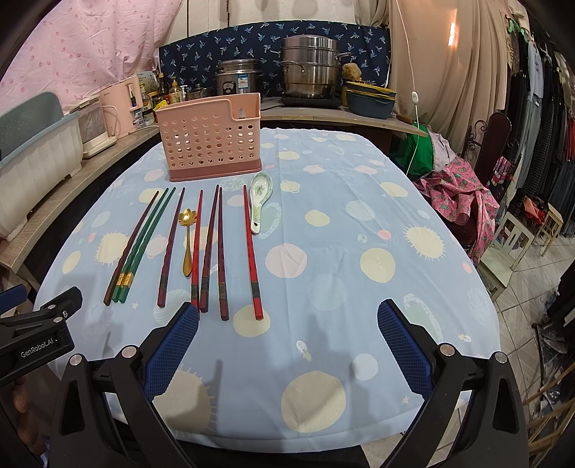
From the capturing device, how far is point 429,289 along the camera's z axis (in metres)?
0.217

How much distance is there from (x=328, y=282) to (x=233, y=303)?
0.099m

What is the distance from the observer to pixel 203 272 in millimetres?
225

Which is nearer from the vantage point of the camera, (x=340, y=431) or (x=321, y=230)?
(x=340, y=431)

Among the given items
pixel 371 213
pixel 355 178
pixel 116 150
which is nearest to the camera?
pixel 371 213

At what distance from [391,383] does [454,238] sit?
261mm

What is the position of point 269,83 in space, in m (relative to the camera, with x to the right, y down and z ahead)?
(-0.121, -0.974, 1.119)

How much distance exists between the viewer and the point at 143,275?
0.222 metres

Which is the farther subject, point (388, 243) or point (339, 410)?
point (388, 243)

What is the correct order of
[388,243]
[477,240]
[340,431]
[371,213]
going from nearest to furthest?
[340,431]
[388,243]
[371,213]
[477,240]

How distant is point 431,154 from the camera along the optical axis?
2.790 feet

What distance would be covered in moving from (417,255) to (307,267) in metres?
0.148

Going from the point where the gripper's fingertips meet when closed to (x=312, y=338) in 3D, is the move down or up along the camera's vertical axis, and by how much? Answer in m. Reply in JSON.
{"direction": "down", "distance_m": 0.047}

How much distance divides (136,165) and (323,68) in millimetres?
853

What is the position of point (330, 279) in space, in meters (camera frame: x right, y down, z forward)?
(0.044, 0.039, 0.228)

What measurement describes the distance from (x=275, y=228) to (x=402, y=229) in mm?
181

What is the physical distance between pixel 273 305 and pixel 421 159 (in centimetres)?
101.8

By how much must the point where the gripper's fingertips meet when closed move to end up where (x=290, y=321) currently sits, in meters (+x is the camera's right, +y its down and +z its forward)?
(0.000, 0.035, 0.062)

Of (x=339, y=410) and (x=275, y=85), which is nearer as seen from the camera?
(x=339, y=410)

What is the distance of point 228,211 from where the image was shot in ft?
1.017

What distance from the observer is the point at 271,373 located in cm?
15.5

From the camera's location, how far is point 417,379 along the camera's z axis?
0.206ft

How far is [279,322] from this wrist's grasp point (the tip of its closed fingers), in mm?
72

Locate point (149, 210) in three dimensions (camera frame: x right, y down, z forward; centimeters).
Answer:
(-23.2, -5.3, 31.6)

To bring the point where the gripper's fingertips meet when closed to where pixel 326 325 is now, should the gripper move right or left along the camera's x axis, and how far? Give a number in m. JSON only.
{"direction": "right", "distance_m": 0.032}

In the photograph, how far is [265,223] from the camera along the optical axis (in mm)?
293

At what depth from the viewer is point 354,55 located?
915 millimetres
